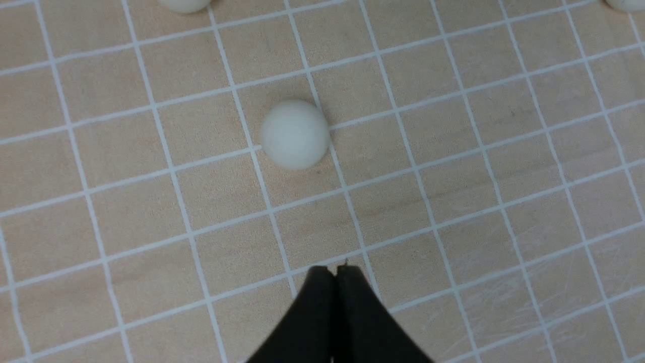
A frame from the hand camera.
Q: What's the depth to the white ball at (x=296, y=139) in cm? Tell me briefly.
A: It's 24.7 centimetres away.
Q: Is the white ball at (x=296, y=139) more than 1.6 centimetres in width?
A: yes
